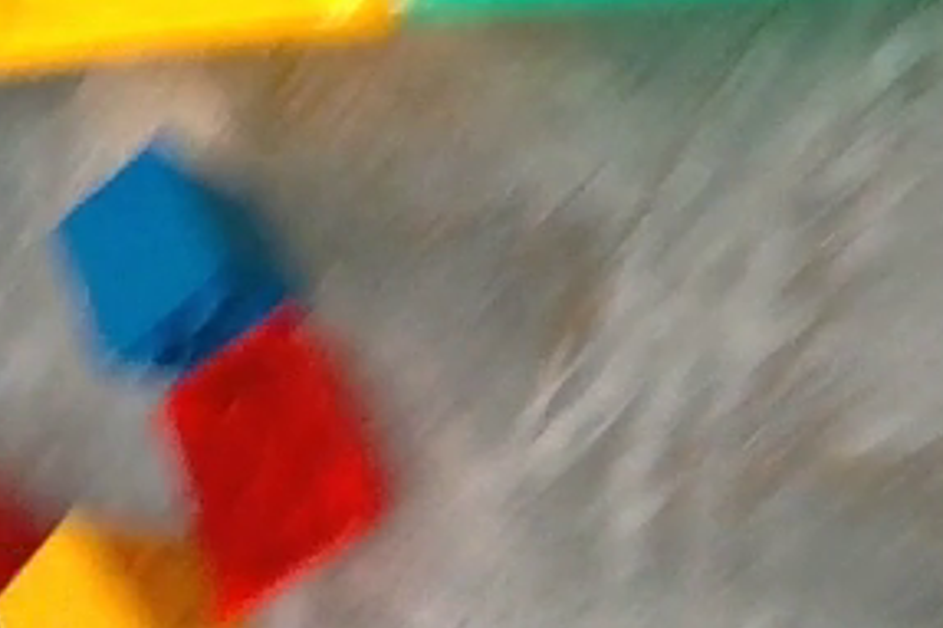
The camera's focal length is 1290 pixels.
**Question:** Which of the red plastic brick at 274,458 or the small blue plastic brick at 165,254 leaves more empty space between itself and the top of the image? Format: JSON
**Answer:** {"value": "the red plastic brick"}

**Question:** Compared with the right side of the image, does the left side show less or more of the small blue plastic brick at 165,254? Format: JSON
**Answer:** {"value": "more"}

